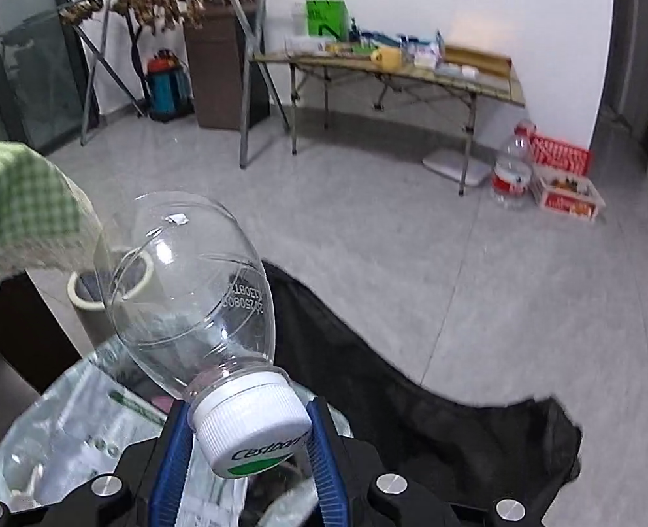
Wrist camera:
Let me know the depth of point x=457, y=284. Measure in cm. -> The camera is 124.0 cm from point x=457, y=284.
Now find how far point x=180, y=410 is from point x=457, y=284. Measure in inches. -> ~48.5 in
